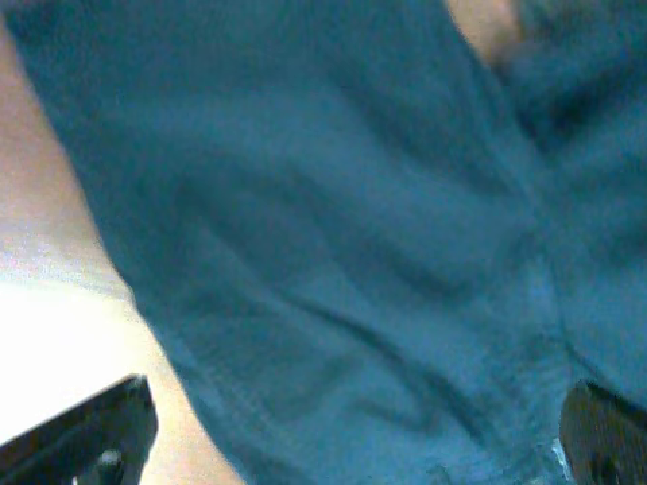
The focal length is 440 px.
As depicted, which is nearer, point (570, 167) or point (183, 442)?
point (570, 167)

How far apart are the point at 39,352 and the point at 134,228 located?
120 mm

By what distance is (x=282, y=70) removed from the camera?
1.013ft

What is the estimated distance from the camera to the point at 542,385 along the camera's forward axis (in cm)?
31.0

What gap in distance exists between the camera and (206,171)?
1.048 ft

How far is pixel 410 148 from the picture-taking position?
12.03 inches

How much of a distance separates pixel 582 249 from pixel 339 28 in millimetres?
233

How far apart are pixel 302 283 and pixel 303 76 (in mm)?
147

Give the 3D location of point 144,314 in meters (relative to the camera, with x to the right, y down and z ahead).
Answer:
(-0.130, 0.053, 0.332)

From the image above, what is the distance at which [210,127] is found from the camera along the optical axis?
0.32 meters

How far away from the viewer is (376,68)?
11.93 inches

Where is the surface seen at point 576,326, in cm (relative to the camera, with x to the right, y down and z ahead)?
(18.4, 6.1, 30.3)

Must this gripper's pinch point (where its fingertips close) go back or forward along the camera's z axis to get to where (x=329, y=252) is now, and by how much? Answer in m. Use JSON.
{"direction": "forward", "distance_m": 0.222}

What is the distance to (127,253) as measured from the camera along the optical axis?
329 millimetres

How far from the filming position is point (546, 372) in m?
0.31

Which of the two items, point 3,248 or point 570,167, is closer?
point 570,167

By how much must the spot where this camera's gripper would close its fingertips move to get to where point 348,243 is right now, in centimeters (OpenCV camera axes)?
(1.1, -3.4, 22.0)

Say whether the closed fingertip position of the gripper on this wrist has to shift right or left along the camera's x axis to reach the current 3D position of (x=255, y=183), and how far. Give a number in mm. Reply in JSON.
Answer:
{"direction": "left", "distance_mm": 55}

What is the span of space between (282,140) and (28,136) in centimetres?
18.3

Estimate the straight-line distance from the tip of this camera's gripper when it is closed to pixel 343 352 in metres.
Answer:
0.23

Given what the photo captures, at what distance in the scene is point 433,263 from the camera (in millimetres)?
309

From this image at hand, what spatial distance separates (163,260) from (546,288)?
27.8cm

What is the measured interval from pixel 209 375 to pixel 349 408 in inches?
4.20

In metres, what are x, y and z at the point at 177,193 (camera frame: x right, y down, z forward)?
(-0.104, -0.035, 0.323)
